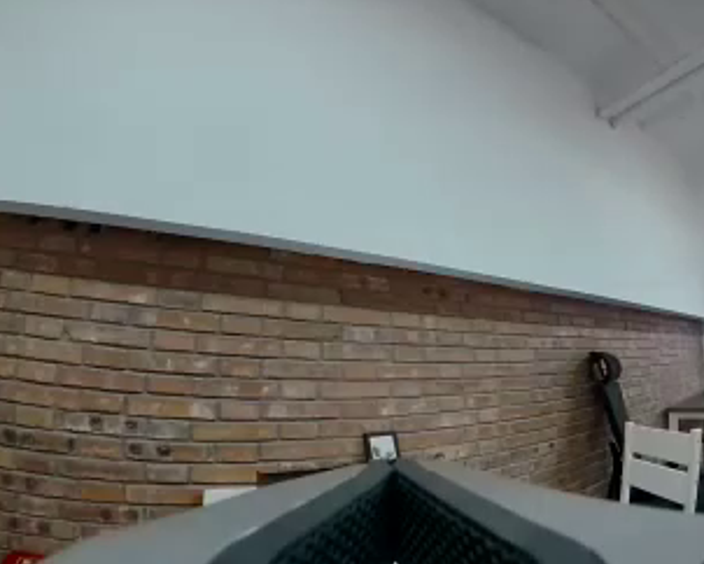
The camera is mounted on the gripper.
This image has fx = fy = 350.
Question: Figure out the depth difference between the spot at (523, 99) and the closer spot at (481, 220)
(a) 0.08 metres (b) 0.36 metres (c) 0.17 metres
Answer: b

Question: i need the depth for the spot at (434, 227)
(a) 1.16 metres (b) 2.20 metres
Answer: a

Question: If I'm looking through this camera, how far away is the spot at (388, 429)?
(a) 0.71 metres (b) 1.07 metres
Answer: b

